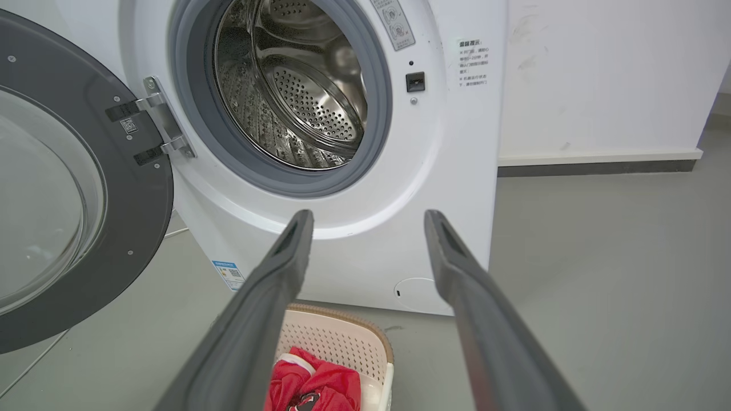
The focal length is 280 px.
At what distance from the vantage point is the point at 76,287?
0.42 meters

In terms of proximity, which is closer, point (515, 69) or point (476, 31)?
point (476, 31)

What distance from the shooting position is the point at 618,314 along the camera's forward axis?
20.76 inches

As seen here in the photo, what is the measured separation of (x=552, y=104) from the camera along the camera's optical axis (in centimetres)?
81.5

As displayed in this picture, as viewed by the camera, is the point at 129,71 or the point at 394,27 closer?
the point at 394,27

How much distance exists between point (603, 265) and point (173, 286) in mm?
1150

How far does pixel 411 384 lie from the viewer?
0.50m

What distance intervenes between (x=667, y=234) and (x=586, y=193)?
220 mm

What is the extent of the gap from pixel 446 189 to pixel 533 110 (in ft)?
2.12

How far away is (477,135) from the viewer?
34.2 centimetres

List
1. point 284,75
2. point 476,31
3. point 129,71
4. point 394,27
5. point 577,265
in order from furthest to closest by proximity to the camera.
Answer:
point 284,75, point 577,265, point 129,71, point 394,27, point 476,31

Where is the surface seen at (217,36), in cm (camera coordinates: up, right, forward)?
(26.3, -22.8, 43.6)

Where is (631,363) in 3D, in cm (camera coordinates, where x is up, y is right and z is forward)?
(-27.6, 46.4, 45.6)

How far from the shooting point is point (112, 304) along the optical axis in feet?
2.70

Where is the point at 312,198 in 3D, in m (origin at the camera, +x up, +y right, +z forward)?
(0.009, -0.089, 0.494)

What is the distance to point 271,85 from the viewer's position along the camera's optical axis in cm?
76.8

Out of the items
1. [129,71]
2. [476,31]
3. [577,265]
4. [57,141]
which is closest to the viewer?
[476,31]

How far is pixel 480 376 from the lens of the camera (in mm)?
64

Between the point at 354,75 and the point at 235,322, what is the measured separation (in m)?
0.74

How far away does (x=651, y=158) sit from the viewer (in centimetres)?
81.2

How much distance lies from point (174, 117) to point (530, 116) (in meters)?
0.92

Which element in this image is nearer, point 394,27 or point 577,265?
point 394,27

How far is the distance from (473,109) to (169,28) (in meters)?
0.42
